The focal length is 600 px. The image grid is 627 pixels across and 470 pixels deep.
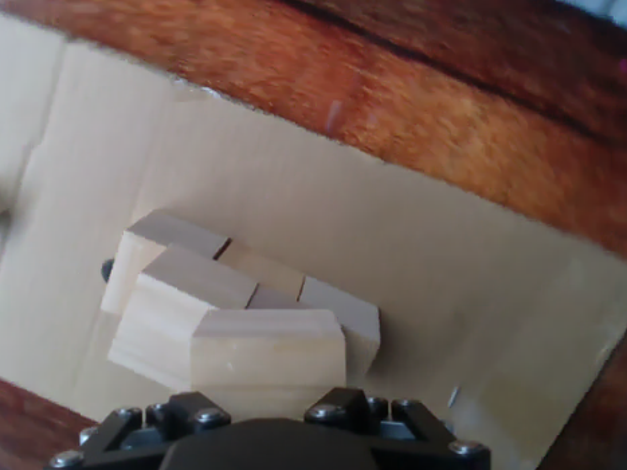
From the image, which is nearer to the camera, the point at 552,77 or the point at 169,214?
the point at 552,77

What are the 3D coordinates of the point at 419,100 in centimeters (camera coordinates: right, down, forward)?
(7.0, -9.0, 40.8)

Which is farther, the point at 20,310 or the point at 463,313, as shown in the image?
the point at 20,310

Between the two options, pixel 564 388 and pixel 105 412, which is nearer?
pixel 564 388

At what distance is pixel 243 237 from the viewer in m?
0.44

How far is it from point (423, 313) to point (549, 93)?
17.0cm

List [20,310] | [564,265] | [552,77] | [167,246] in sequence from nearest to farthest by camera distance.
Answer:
[167,246] → [552,77] → [564,265] → [20,310]

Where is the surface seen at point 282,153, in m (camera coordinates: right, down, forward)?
(-0.022, -0.057, 0.420)

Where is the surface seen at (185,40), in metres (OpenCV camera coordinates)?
(-0.087, -0.133, 0.411)

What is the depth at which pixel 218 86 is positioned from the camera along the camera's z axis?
419 mm

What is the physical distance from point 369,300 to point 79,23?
28.2 cm

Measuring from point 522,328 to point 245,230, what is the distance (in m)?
0.21

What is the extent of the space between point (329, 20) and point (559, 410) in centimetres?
32.1

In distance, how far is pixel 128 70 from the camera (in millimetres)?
415

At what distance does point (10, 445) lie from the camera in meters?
0.52

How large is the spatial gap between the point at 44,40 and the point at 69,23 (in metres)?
0.02

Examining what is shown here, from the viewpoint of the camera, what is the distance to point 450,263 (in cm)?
43.1

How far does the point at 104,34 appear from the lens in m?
0.41

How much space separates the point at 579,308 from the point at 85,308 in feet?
1.19

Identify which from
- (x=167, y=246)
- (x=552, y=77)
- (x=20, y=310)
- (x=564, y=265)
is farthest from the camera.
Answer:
(x=20, y=310)

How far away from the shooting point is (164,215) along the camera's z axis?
43.1 centimetres

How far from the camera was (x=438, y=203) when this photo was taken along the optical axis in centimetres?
42.1

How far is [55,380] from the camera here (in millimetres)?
492
